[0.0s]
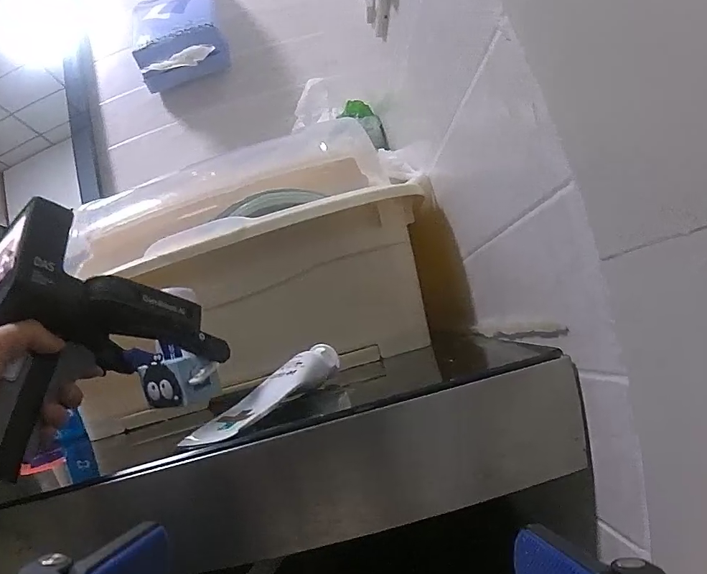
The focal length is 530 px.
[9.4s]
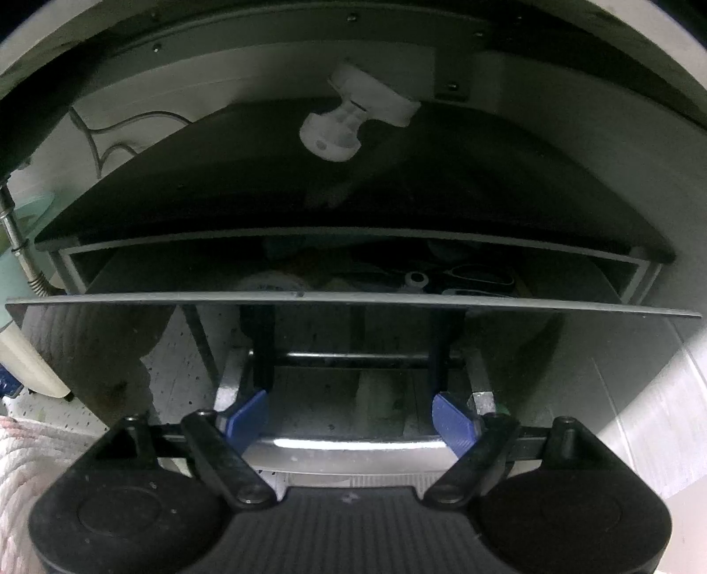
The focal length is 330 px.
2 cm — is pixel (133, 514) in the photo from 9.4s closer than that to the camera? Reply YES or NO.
NO.

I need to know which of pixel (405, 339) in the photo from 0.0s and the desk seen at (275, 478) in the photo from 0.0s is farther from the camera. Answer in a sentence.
Pixel (405, 339) in the photo from 0.0s is further away.

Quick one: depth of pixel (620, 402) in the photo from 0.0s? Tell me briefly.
Somewhere near 26.5 cm.

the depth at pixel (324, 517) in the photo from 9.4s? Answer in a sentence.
It's 5.3 cm away.

